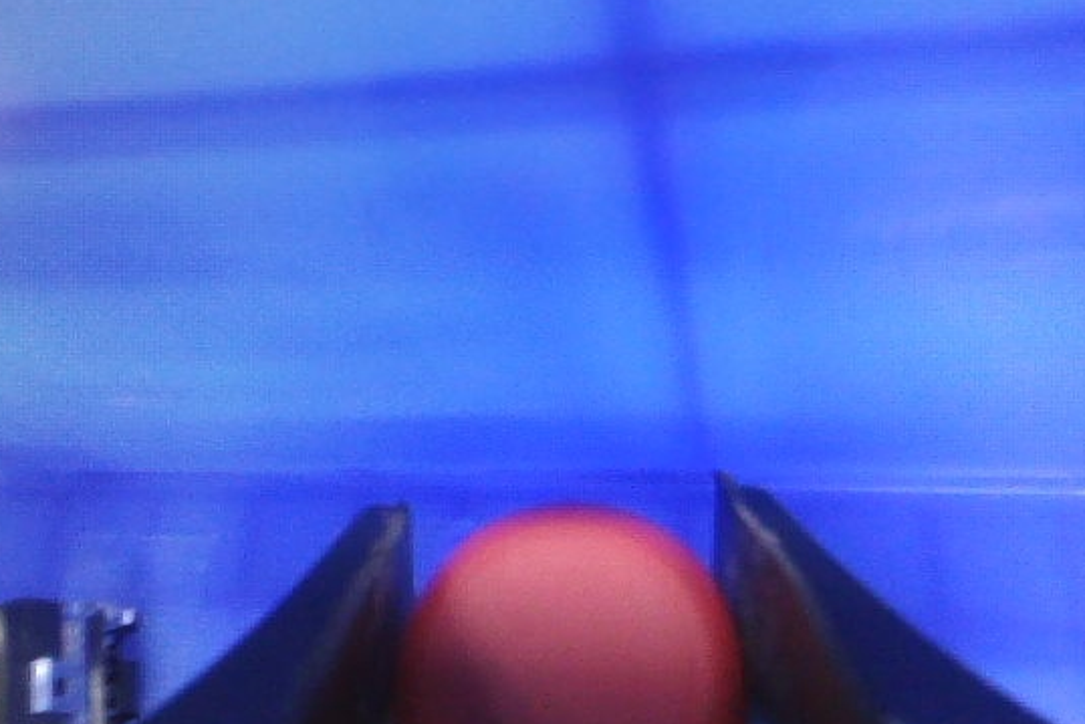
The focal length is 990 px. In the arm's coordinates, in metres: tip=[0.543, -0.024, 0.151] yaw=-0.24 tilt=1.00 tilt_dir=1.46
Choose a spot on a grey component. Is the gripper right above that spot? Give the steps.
Grey component: at (5, 684)
Spot straight below the gripper: (564, 570)
Gap right in the picture ≈ -0.089 m
Gap up in the picture ≈ 0.000 m
Picture right, in the arm's axes = (cos(yaw), sin(yaw)) = (cos(-0.24), sin(-0.24)) = (0.971, -0.238)
Picture up, in the arm's axes = (-sin(yaw), cos(yaw)) = (0.238, 0.971)
Move = gap right × picture right + gap up × picture up = -0.089 × (0.971, -0.238) + 0.000 × (0.238, 0.971) = (-0.086, 0.021) m
Target = tip + move = (0.543, -0.024) + (-0.086, 0.021) = (0.457, -0.003) m
Distance to move = √((-0.086)² + 0.021²) = 0.089 m
Lined up (within 0.02 m)? 0.089 ≥ 0.02, so no
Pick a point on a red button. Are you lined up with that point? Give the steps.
Red button: at (573, 656)
Spot straight below the gripper: (564, 570)
Gap right in the picture ≈ 0.004 m
Gap up in the picture ≈ -0.015 m
Picture right, in the arm's axes = (cos(yaw), sin(yaw)) = (cos(-0.24), sin(-0.24)) = (0.971, -0.238)
Picture up, in the arm's axes = (-sin(yaw), cos(yaw)) = (0.238, 0.971)
Move = gap right × picture right + gap up × picture up = 0.004 × (0.971, -0.238) + (-0.015) × (0.238, 0.971) = (0.000, -0.016) m
Target = tip + move = (0.543, -0.024) + (0.000, -0.016) = (0.543, -0.040) m
Distance to move = √(0.000² + (-0.016)²) = 0.016 m
Lined up (within 0.02 m)? 0.016 < 0.02, so yes
